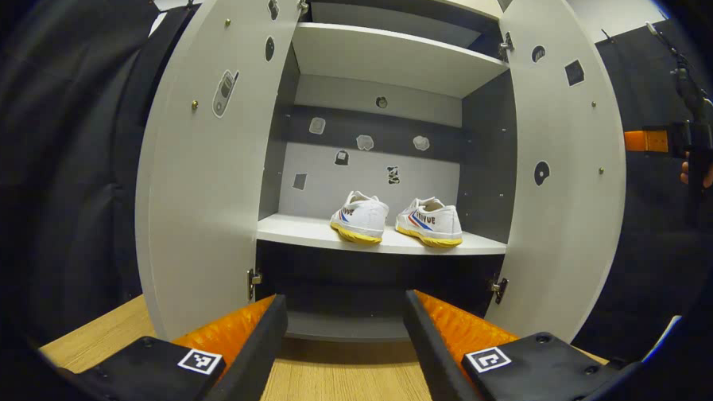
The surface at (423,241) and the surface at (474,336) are 36 cm apart.
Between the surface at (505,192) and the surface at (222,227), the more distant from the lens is the surface at (505,192).
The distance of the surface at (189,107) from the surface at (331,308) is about 56 cm.
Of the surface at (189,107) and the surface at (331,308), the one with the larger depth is the surface at (331,308).
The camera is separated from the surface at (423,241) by 44 cm.
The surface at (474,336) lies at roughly 9 cm from the camera.
